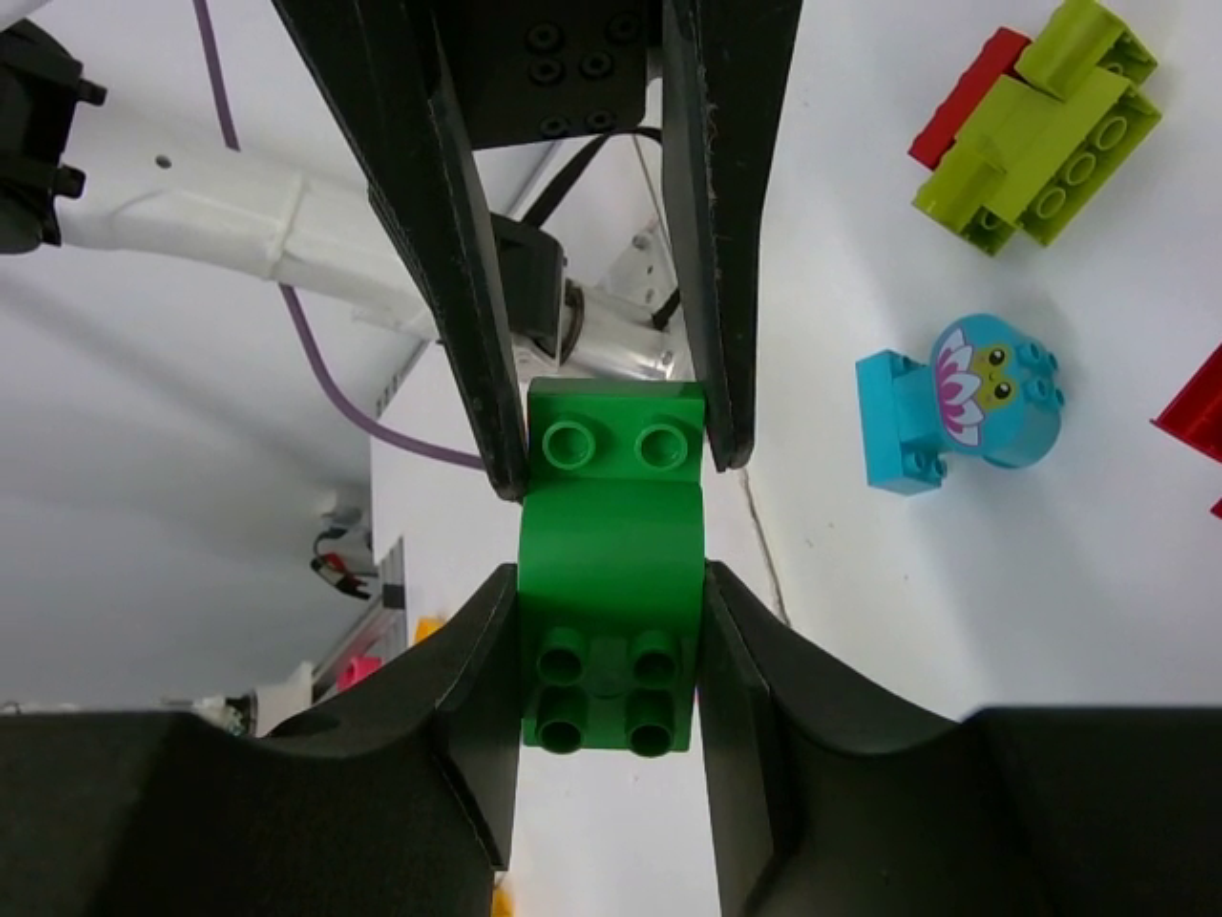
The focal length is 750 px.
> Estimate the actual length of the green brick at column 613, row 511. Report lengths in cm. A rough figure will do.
It comes to about 7 centimeters.
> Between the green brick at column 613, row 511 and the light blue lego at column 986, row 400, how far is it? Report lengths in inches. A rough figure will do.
It comes to 9 inches.
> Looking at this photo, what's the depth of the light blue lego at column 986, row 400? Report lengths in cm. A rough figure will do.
Its depth is about 31 centimeters.
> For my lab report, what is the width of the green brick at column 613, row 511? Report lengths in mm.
Roughly 31 millimeters.
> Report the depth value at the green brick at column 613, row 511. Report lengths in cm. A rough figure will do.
13 centimeters or so.
